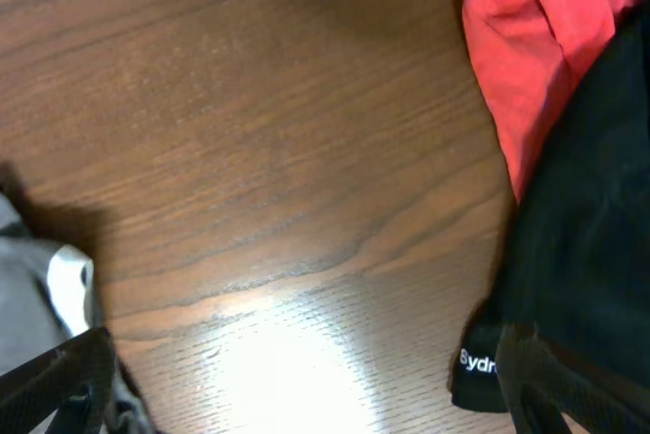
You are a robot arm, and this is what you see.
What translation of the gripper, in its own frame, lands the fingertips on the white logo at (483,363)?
Measured from the fingertips in the gripper's frame, the white logo at (483,363) lies 0.117 meters to the right, 0.121 meters down and 0.119 meters forward.
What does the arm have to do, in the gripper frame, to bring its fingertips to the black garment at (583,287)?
You'd move 0.173 meters to the right, 0.069 meters down and 0.129 meters forward.
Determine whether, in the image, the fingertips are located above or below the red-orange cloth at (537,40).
The fingertips appear below the red-orange cloth at (537,40) in the image.
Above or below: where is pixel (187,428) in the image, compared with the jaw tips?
Pixel (187,428) appears below the jaw tips in the image.
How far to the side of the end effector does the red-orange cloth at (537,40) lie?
Looks like 0.136 meters to the right.
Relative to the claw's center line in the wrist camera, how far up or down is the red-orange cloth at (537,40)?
Approximately 0.070 meters up.
